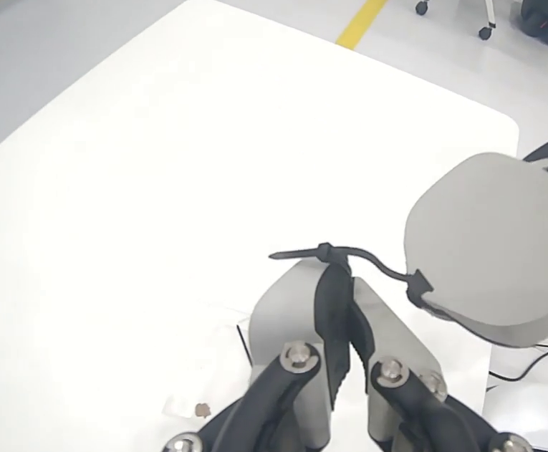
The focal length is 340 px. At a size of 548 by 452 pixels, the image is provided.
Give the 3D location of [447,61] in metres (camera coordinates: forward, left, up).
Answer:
(1.826, -0.927, 0.899)

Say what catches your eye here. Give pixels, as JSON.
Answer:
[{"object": "black zip tie", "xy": [374, 261]}]

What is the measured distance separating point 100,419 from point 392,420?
0.292 metres

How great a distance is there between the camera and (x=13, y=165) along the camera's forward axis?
1.431 feet

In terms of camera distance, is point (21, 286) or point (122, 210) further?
point (122, 210)

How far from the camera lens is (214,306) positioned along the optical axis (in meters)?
0.342

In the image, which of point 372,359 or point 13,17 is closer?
point 372,359

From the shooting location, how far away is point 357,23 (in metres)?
1.997

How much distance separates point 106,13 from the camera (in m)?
1.879

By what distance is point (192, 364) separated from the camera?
1.013 ft

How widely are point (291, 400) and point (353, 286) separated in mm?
50

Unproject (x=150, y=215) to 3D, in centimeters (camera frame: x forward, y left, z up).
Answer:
(40.4, 13.0, 1.0)

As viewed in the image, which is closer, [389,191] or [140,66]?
[389,191]

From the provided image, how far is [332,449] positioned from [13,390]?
0.268 m

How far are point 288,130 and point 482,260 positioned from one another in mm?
436

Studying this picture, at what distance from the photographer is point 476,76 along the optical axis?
1.765 m

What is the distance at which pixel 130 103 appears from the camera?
19.88 inches

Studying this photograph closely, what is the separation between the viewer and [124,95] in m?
0.513
